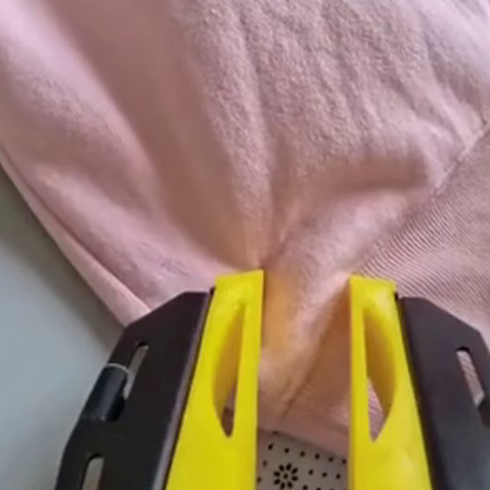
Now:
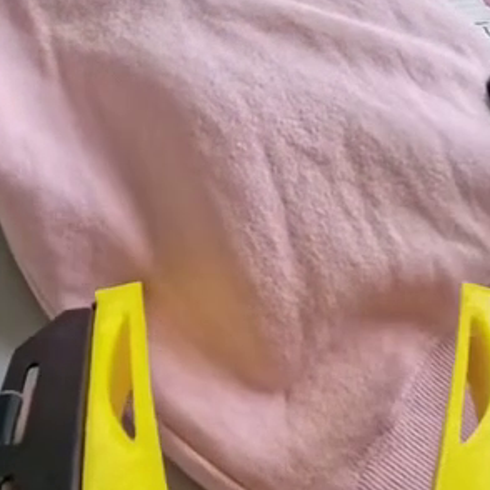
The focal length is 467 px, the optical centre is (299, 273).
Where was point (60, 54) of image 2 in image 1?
out of view
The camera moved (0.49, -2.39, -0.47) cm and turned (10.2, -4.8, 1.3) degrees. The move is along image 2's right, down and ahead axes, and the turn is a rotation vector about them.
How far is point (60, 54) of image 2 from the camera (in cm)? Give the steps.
In image 1: out of view, so can't triangulate
Depth by eye ~ 20.0 cm
